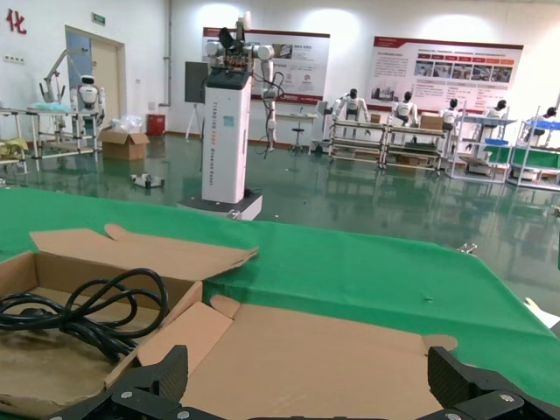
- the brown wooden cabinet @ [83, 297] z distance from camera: not in frame
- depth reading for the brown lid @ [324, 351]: 0.38 m
